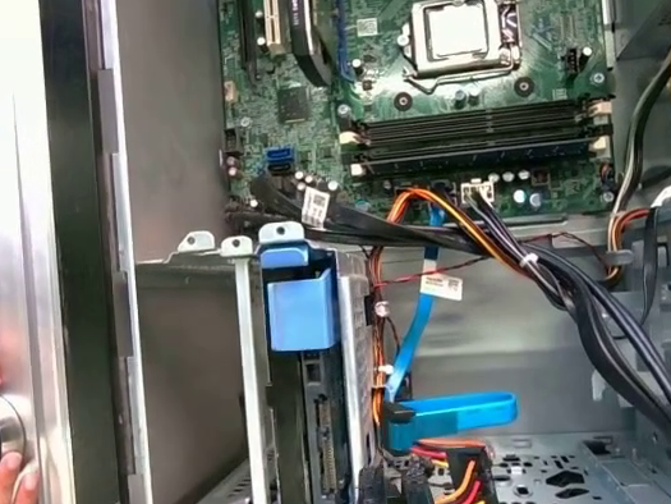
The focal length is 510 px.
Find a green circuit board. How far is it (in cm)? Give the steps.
Position in the image: (274, 108)
Edge pixels: (224, 96), (609, 96)
Size in pixels = 609 − 224 = 385 px
True size ≈ 24.2 cm
Distance = focal length × true size ÷ size in pixels = 510 × 24.2 ÷ 385 = 32.1 cm
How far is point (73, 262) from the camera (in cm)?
18.4
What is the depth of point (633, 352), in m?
0.230
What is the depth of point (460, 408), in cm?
21.3
